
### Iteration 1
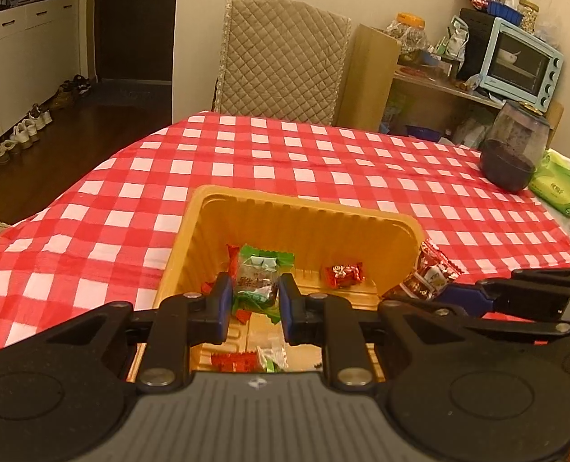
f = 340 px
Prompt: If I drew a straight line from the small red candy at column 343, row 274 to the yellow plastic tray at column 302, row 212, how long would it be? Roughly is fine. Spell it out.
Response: seventy millimetres


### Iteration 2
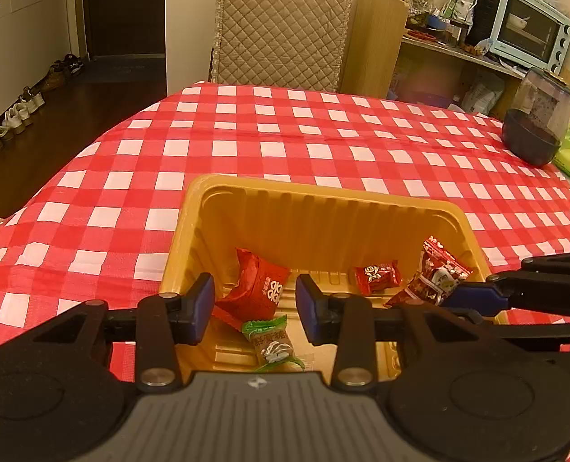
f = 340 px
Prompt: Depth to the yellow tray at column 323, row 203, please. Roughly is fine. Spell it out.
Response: two hundred thirty-four millimetres


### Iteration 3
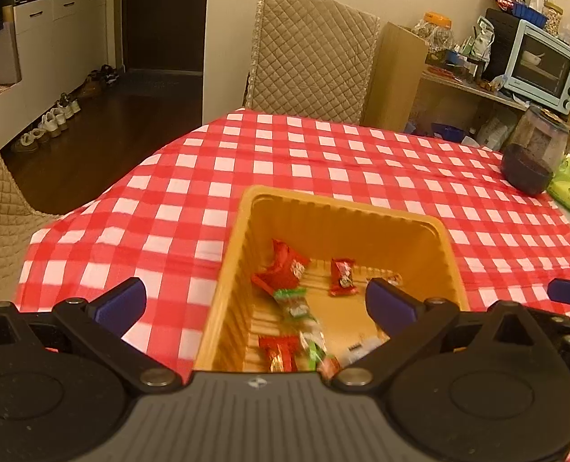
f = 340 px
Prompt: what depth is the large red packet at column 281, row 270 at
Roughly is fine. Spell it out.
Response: three hundred eight millimetres

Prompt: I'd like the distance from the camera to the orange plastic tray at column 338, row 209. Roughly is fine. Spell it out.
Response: three hundred thirty millimetres

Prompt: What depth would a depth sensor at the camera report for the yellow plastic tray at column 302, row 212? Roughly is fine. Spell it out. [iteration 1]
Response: two hundred ninety-eight millimetres


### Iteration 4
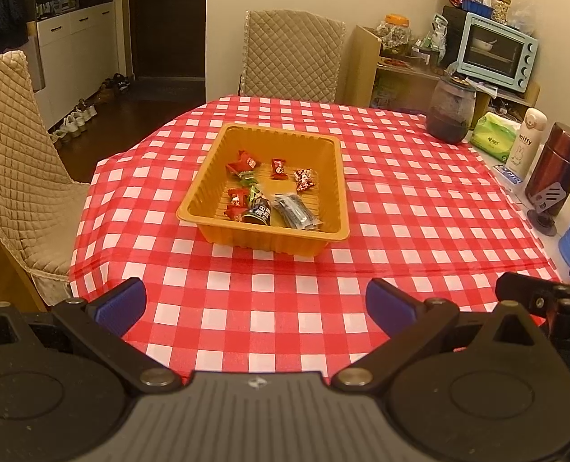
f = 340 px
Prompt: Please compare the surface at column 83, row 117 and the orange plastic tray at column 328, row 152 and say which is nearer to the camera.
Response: the orange plastic tray at column 328, row 152


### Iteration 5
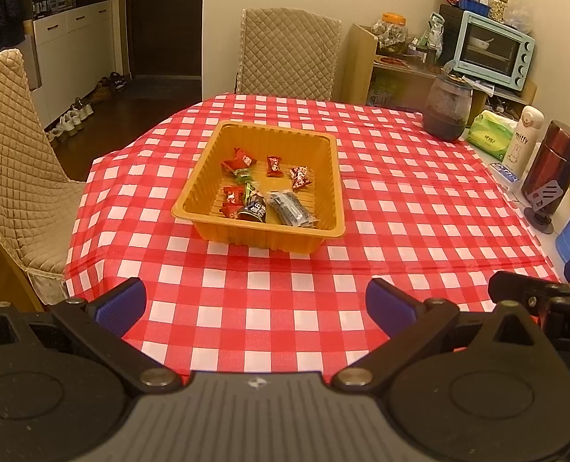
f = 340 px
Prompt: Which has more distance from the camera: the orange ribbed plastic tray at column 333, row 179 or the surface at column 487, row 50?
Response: the surface at column 487, row 50

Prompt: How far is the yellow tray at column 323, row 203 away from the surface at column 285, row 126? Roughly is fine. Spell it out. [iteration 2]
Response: two hundred twenty millimetres

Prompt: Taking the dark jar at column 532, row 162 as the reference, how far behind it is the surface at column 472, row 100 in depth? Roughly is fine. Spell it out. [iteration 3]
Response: seven hundred ninety-two millimetres

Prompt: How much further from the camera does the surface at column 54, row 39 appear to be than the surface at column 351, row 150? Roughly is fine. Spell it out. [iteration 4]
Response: nine hundred sixty millimetres

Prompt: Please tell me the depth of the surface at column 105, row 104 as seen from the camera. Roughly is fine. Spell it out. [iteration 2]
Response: one thousand eight hundred forty-seven millimetres

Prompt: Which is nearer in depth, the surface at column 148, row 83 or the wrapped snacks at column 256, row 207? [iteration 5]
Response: the wrapped snacks at column 256, row 207

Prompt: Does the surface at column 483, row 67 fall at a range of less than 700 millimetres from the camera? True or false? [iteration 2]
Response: false

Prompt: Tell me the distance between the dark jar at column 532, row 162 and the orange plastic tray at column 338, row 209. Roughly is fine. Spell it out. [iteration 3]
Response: four hundred eighty-one millimetres

